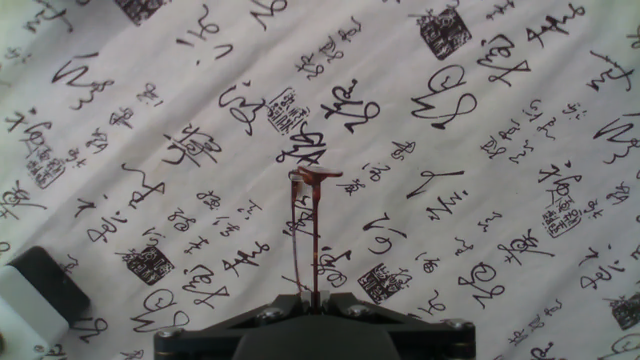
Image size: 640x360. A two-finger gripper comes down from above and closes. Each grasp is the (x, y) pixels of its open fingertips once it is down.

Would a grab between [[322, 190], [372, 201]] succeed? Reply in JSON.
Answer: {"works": false, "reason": "finger_hits_object"}

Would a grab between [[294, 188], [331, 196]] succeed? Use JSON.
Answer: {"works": true}

